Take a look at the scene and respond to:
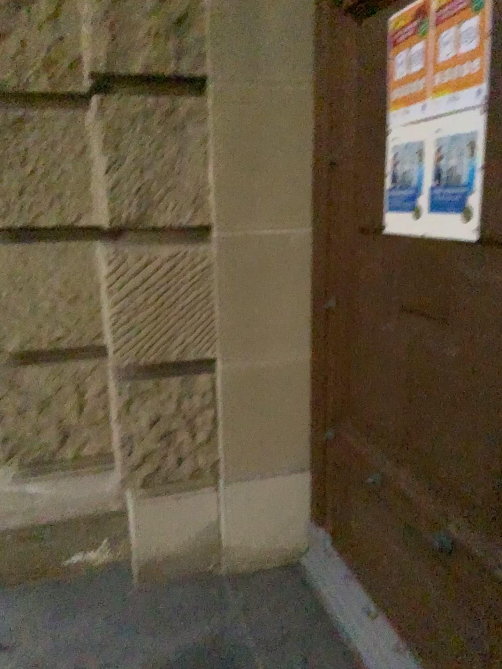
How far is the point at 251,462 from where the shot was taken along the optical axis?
230cm

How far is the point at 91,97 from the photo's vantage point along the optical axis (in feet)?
7.05

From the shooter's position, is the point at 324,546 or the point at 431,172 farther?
the point at 324,546

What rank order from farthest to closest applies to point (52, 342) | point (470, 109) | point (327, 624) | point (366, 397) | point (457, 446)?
1. point (52, 342)
2. point (327, 624)
3. point (366, 397)
4. point (457, 446)
5. point (470, 109)

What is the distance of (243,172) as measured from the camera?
2020 mm

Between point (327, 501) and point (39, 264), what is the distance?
1554 millimetres

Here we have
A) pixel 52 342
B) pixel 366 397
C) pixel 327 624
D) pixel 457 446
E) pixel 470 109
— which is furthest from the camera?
pixel 52 342

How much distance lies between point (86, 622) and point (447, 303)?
5.87 feet

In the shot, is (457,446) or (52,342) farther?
(52,342)

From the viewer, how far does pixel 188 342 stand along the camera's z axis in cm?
213

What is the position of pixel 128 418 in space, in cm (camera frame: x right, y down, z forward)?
(-47, 35, 215)

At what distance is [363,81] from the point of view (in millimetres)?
1771

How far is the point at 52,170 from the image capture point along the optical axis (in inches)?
86.7

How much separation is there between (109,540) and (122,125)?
1.74 meters

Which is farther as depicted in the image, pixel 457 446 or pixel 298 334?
pixel 298 334

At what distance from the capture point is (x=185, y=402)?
2.19 m

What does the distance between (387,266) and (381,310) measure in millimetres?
147

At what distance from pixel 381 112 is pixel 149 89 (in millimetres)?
818

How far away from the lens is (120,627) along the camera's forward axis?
6.90 ft

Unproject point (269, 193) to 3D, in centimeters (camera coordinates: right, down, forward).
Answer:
(7, -50, 206)

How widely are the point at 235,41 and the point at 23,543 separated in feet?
7.14

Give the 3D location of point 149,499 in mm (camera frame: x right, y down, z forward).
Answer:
(-412, 704, 2273)

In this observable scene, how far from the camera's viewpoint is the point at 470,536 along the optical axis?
1415mm
